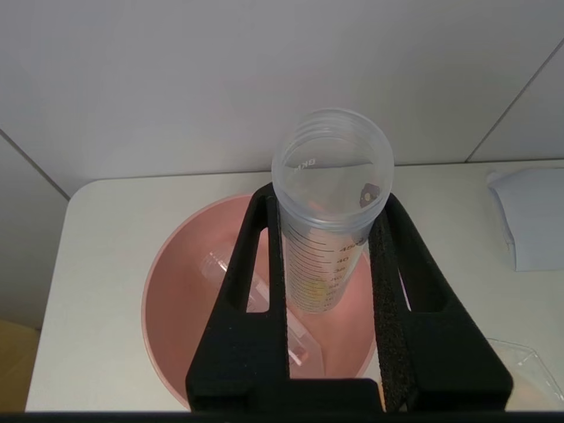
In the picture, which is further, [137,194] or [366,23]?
[137,194]

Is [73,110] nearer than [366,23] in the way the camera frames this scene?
No

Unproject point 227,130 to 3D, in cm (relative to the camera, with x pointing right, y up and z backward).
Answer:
(-4.4, 6.5, -30.7)

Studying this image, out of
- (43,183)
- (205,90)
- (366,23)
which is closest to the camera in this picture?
(366,23)

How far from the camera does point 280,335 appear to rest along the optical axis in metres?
0.075

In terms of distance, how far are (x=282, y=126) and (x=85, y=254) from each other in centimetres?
20.1

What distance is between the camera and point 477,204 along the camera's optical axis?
358 mm

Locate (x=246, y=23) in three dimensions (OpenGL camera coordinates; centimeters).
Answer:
(-2.1, 10.9, -21.9)

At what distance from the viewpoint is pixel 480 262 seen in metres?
0.333

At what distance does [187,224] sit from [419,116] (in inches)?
8.04

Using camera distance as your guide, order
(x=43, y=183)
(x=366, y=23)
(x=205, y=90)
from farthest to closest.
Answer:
1. (x=43, y=183)
2. (x=205, y=90)
3. (x=366, y=23)

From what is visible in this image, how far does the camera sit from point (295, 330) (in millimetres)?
282

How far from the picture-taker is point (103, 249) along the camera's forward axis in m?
0.331

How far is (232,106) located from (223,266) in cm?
12.0

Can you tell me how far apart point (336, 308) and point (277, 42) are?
7.45 inches

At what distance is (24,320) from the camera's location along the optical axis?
0.853m

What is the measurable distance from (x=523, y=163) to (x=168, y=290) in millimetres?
361

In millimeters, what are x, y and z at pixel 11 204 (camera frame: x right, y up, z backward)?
(-267, 7, -377)

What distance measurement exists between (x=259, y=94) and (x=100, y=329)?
221mm

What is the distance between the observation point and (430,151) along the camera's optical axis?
0.358 m

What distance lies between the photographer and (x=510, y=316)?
313mm

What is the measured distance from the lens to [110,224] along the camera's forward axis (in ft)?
1.119

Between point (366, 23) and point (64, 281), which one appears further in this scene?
point (64, 281)
